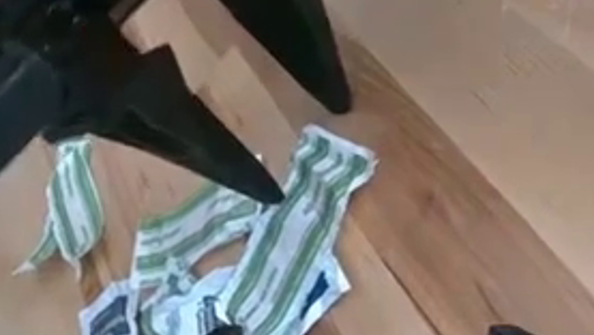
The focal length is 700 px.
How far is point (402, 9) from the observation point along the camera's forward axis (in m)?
0.270

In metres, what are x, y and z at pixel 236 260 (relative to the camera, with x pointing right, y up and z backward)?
(-0.024, -0.038, -0.284)

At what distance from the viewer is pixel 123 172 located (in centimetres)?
37.2

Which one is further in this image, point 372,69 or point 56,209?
point 56,209

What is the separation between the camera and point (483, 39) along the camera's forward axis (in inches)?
9.39

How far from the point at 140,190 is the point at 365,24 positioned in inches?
5.74

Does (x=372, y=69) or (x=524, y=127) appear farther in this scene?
(x=372, y=69)

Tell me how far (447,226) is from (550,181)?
3.5cm

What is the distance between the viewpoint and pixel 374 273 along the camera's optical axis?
235mm

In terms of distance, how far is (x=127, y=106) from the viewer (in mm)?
200

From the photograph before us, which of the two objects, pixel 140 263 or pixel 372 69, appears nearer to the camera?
pixel 372 69

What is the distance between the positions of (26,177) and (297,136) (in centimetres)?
24.1

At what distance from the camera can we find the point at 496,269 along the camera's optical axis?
0.205 meters

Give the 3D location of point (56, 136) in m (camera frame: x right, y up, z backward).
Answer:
(-0.065, 0.008, -0.190)

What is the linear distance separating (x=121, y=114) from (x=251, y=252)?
9.4 cm

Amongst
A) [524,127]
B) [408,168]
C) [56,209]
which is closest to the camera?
[524,127]

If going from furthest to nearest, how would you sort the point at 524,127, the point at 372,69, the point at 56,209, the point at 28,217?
the point at 28,217 > the point at 56,209 > the point at 372,69 > the point at 524,127

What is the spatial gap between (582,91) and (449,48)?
5.5 centimetres

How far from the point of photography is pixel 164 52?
0.219 m

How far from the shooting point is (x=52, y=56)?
185 millimetres

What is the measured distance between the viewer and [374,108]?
0.263 meters

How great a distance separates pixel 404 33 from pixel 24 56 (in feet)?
0.460

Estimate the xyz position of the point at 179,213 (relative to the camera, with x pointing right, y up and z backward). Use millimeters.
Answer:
(-54, -22, -322)
